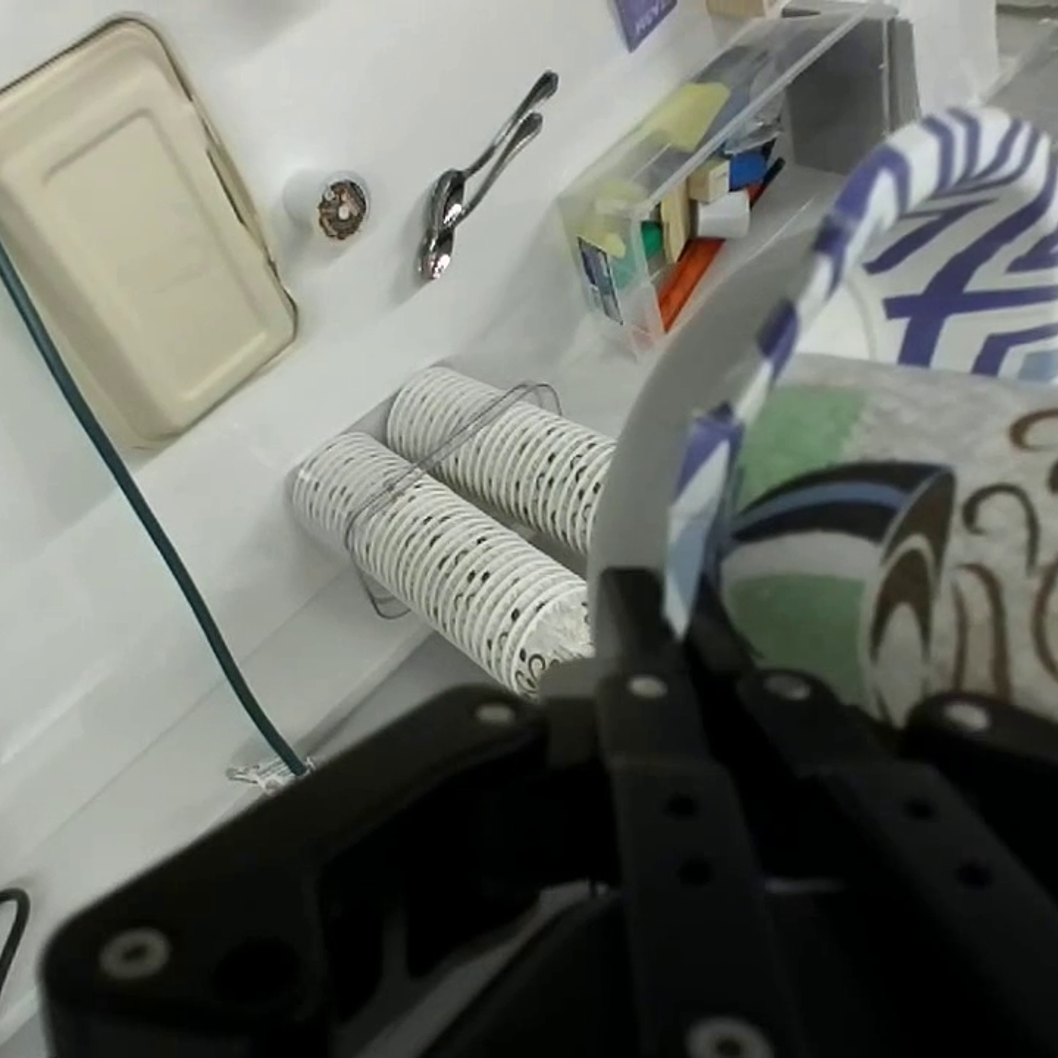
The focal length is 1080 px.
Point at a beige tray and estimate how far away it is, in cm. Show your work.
Location: (137, 235)
Edges: (39, 65), (224, 399)
Size in pixels = √((224 − 39)² + (399 − 65)²) = 382 px
Physical size ≈ 21.6 cm
Depth = focal length × physical size ÷ size in pixels = 1080 × 21.6 ÷ 382 = 61.1 cm
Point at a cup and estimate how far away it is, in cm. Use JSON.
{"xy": [960, 256], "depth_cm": 21.2}
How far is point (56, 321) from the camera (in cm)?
62.0
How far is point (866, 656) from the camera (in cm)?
15.6
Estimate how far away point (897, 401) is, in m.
0.17
